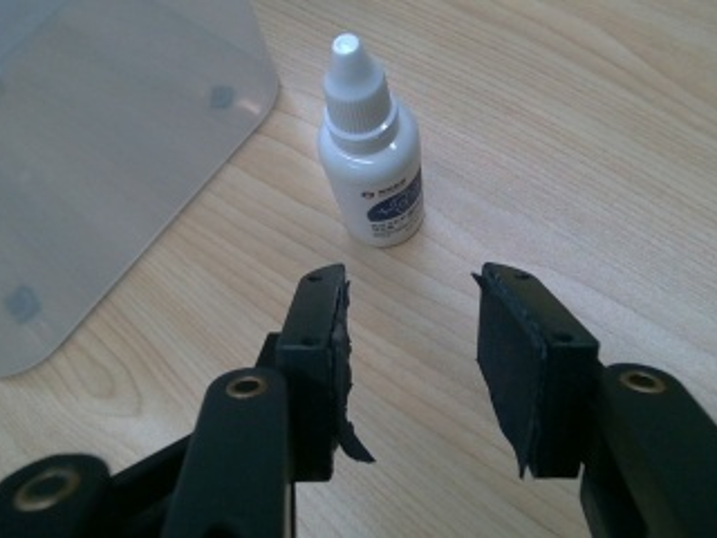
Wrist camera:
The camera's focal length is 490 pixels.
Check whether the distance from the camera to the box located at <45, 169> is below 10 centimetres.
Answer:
no
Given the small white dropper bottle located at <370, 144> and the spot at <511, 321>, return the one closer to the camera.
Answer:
the spot at <511, 321>
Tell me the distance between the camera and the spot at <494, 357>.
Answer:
approximately 9.4 centimetres
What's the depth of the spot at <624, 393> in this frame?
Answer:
approximately 6.5 centimetres
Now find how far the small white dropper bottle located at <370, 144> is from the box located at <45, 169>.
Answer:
approximately 9.5 centimetres
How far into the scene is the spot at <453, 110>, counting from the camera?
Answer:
approximately 20.2 centimetres
